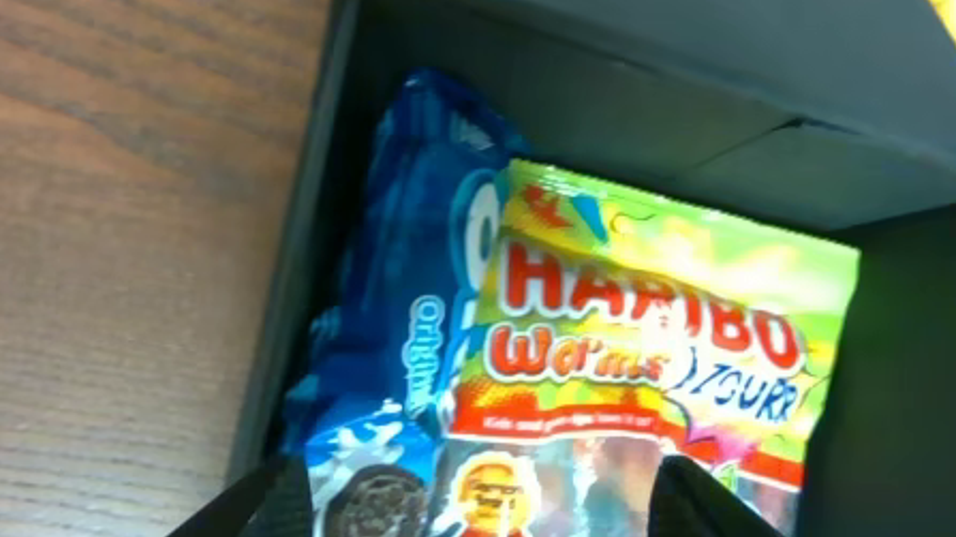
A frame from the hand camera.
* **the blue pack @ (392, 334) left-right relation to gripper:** left
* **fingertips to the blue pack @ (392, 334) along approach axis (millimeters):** 74
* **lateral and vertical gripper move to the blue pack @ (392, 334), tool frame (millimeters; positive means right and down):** (-20, 22)
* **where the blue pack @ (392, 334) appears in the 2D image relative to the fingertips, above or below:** above
